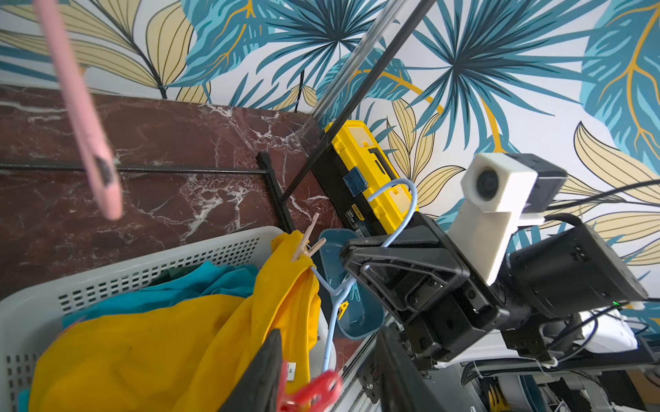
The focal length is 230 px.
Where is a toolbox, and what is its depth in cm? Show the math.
Position in the image: (354, 169)
Edges: (331, 201), (390, 163)
Span in the image = √((390 − 331)² + (201 − 163)²) = 70 px
Actual span ≈ 21.5 cm
Depth = focal length × actual span / span in the image = 230 × 21.5 / 70 = 70.6 cm
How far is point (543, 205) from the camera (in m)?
0.15
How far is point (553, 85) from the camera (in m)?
0.52
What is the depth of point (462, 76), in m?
0.63
